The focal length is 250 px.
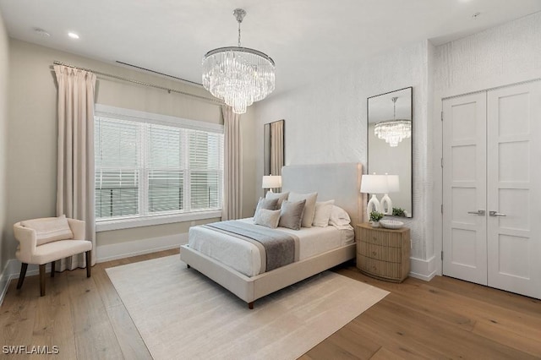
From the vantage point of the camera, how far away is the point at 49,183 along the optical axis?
3414 mm

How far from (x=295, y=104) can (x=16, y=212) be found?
461cm

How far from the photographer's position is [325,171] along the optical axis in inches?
166

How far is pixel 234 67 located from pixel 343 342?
2695 millimetres

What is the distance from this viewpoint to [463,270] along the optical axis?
10.3ft

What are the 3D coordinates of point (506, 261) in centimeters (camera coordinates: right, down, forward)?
(273, 94, 283)

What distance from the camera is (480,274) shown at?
3.00 meters

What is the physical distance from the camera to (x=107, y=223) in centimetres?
387

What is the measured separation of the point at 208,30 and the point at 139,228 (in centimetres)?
327

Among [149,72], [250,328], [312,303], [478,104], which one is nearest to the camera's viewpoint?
[250,328]

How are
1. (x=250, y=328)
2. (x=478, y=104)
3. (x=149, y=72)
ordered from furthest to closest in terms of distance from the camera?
(x=149, y=72), (x=478, y=104), (x=250, y=328)

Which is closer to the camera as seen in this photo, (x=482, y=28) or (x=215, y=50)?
(x=215, y=50)

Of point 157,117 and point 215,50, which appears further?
point 157,117

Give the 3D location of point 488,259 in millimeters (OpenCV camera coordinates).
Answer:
(2615, 950, 2947)

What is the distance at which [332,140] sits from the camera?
4.27m

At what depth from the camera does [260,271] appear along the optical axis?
2.53 meters

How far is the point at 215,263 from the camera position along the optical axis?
283 centimetres

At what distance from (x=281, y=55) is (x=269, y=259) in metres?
2.84

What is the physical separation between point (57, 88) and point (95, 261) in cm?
255

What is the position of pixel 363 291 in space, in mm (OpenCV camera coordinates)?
(1064, 1288, 2820)

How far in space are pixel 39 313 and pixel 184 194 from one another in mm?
2680

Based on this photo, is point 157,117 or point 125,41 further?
point 157,117

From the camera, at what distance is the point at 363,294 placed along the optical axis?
9.05 ft
